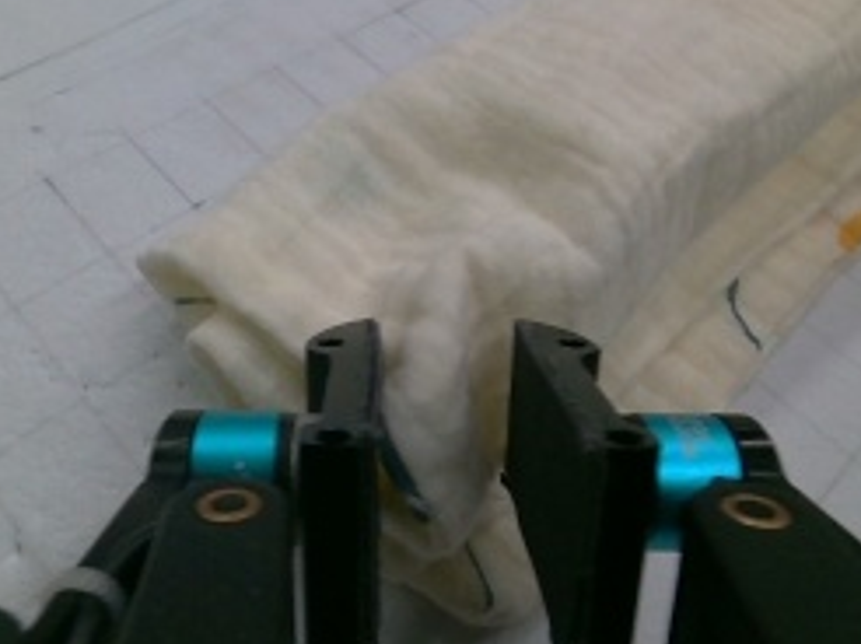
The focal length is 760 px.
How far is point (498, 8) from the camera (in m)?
0.20
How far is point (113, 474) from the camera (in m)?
0.12
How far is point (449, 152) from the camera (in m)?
0.12
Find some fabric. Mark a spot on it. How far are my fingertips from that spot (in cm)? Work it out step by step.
Where the fingertips would meet: at (436, 399), depth ≈ 11.4 cm
Fabric: at (603, 166), depth ≈ 11.0 cm
Ahead = object depth − fingertip depth = 11.0 − 11.4 = -0.4 cm
Right of the fingertips ≈ 2.4 cm
Down from the fingertips ≈ -3.4 cm
Total distance = √(ahead² + right² + down²) = √((-0.4)² + 2.4² + (-3.4)²) = 4.2 cm
